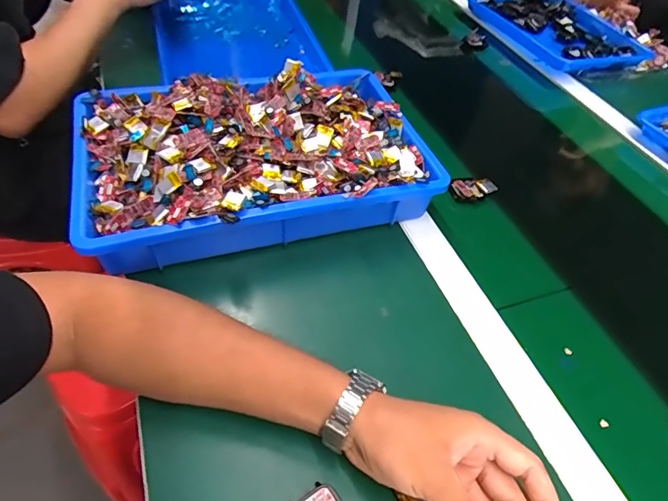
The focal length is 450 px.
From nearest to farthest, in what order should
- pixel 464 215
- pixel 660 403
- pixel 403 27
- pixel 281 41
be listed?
pixel 660 403, pixel 464 215, pixel 281 41, pixel 403 27

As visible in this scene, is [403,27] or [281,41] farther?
[403,27]

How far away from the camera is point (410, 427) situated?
0.28 m

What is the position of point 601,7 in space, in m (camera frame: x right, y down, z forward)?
(0.550, -0.500, 0.921)

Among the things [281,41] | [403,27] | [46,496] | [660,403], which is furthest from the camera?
[403,27]

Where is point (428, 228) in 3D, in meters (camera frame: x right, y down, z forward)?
(0.111, -0.026, 0.524)

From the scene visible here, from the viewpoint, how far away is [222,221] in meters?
0.41

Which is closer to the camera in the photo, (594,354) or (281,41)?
(594,354)

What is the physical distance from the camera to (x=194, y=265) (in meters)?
0.45

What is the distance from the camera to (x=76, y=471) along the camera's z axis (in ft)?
3.19

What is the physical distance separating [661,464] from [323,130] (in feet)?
1.47

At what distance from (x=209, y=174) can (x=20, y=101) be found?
0.32m

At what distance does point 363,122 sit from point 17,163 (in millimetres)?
561

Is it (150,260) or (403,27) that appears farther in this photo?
(403,27)

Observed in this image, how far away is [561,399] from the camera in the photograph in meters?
0.43

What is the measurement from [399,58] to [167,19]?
0.93 meters

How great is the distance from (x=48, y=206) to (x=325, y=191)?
1.753ft

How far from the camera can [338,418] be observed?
11.83 inches

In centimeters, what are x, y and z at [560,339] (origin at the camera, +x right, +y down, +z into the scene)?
(22.0, 8.7, 43.5)

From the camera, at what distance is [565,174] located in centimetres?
114.6

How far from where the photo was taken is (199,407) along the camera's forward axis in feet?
1.13

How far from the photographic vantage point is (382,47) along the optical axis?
1.42 metres

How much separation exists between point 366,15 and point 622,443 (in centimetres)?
127.2
